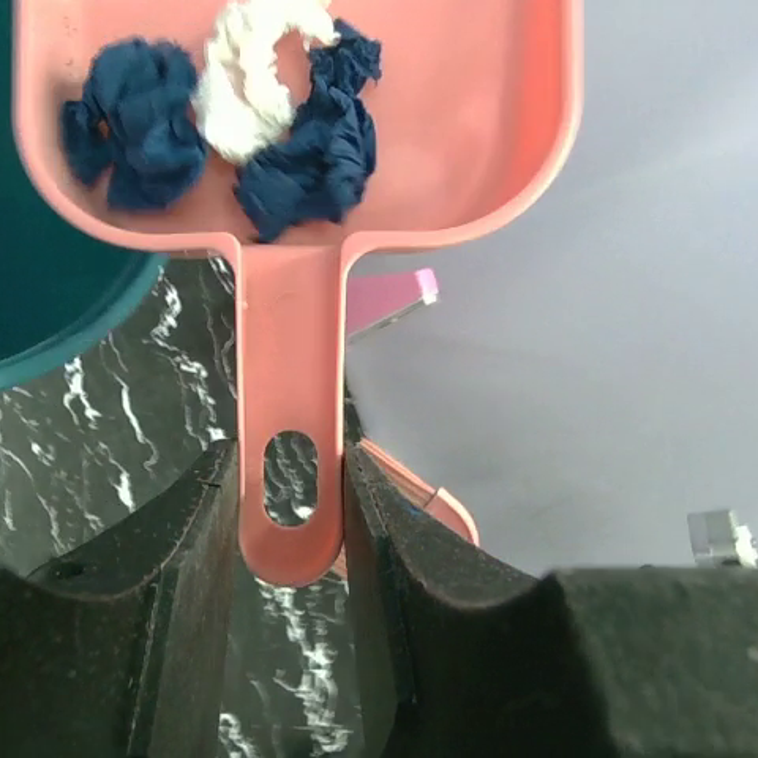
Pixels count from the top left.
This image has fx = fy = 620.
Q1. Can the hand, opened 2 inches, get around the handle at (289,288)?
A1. Yes

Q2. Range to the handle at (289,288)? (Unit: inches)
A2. 5.6

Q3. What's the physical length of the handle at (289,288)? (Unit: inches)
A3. 3.0

